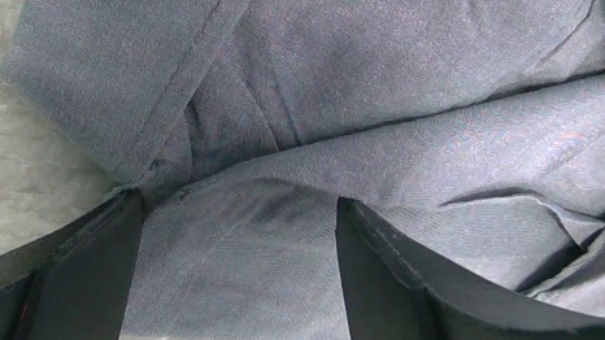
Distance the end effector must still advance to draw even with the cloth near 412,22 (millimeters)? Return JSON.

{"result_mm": 29}

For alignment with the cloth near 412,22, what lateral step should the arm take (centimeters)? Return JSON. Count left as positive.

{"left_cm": -5}

